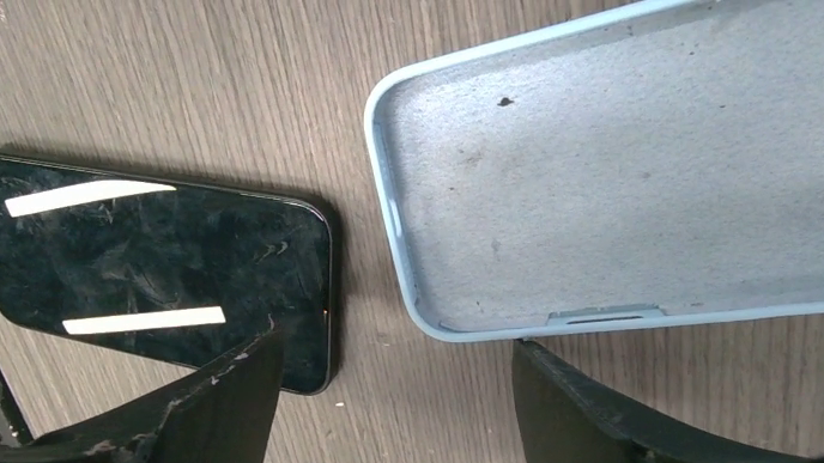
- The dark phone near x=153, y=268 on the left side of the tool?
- Yep
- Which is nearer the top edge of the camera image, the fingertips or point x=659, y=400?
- The fingertips
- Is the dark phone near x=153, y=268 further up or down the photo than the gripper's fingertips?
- Up
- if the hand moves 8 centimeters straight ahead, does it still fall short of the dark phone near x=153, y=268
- Nope
